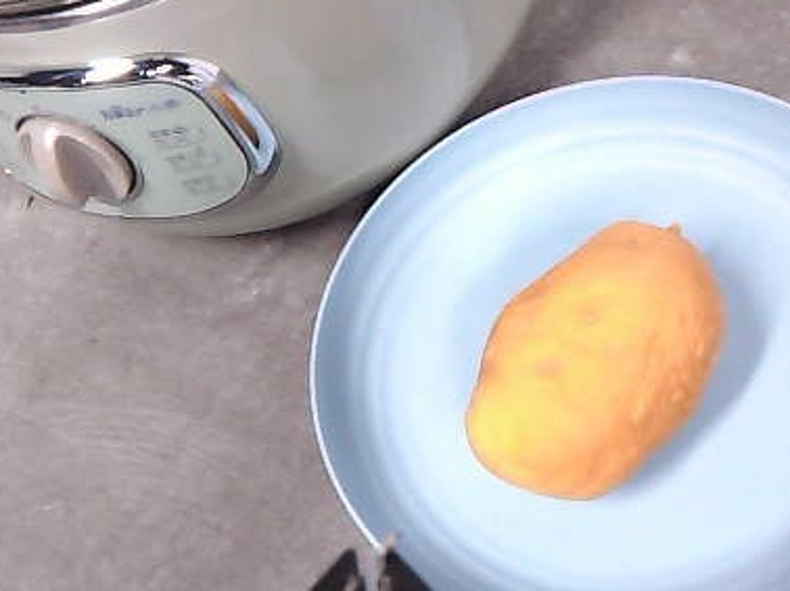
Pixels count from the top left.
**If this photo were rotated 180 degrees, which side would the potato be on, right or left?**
Left.

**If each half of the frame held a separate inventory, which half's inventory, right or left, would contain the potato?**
Right.

